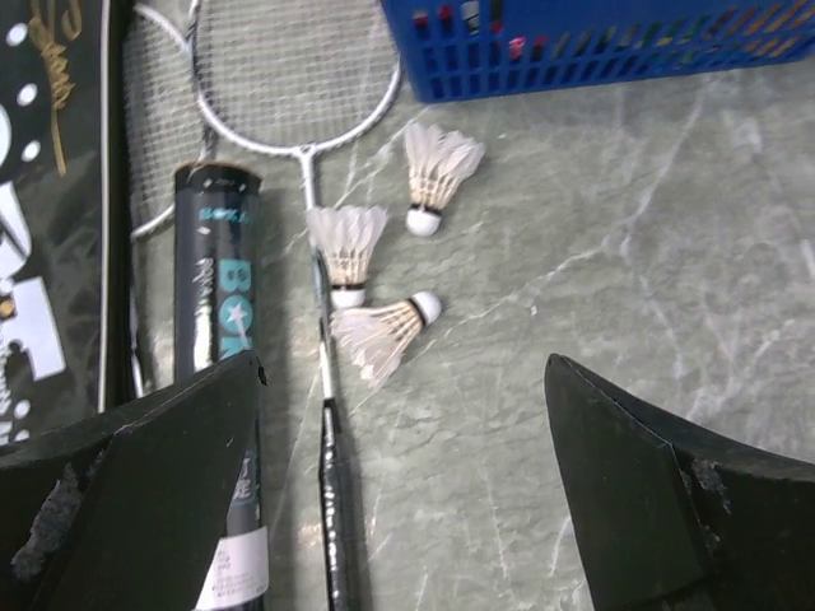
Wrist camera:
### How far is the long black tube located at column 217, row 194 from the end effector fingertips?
Estimated at 0.289 meters.

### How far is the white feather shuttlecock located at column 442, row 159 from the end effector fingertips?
Estimated at 0.265 meters.

